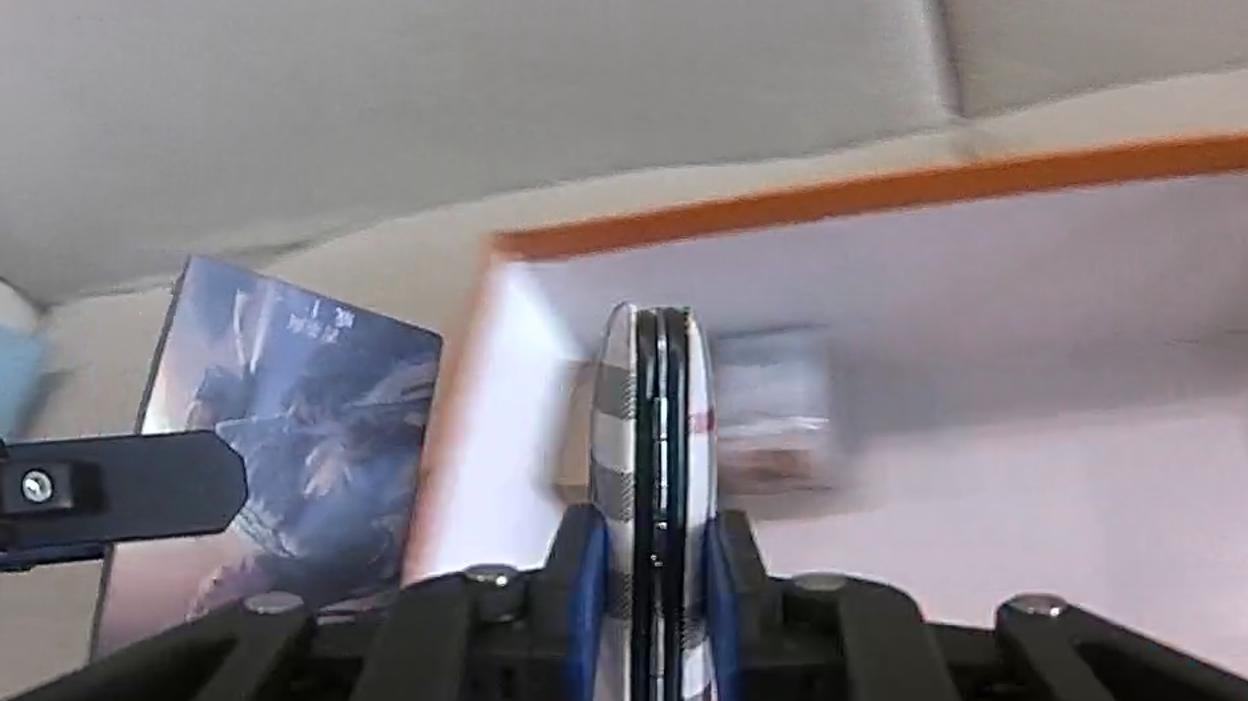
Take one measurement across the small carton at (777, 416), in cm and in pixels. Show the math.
Actual size ≈ 6.3 cm
Edges: (771, 331), (783, 494)
Apparent size = √((783 − 771)² + (494 − 331)²) = 163 px
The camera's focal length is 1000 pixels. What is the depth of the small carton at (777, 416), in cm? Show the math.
Distance = focal length × actual size ÷ apparent size = 1000 × 6.3 ÷ 163 = 38.7 cm
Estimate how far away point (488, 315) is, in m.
0.353
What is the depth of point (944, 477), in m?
0.364
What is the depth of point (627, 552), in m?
0.122
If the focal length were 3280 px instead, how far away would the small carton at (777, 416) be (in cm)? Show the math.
Distance = focal length × actual size ÷ apparent size = 3280 × 6.3 ÷ 163 = 126.8 cm
